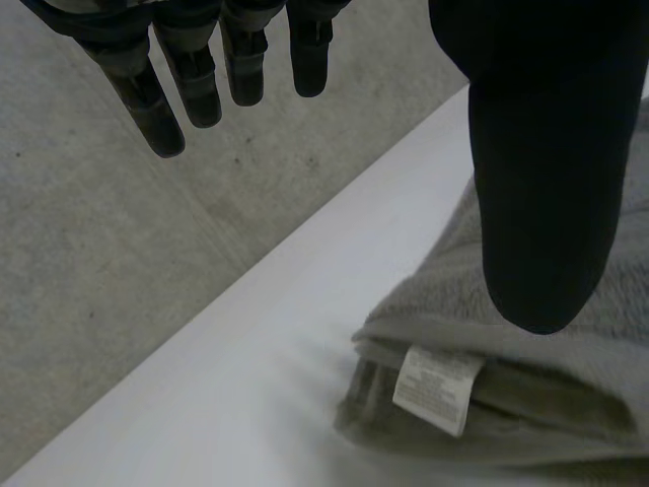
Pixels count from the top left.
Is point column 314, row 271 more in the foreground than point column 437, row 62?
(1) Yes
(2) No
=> 1
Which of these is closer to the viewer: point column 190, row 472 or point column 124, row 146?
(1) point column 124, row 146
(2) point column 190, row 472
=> 2
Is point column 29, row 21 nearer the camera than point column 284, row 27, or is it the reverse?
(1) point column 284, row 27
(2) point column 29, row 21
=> 2
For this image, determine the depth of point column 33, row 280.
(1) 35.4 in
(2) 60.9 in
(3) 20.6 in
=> 3
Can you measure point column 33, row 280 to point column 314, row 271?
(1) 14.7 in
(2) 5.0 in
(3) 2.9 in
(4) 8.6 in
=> 1
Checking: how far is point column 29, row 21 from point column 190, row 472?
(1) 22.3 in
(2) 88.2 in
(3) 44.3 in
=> 1
